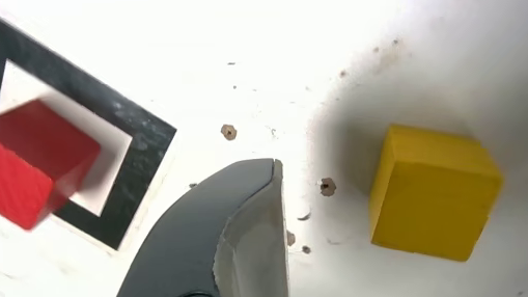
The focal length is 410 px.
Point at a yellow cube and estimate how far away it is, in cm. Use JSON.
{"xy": [433, 191], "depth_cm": 15.0}
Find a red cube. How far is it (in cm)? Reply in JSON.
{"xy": [23, 162], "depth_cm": 17.6}
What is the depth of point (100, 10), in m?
0.177
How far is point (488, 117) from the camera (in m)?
0.172
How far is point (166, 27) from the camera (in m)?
0.176
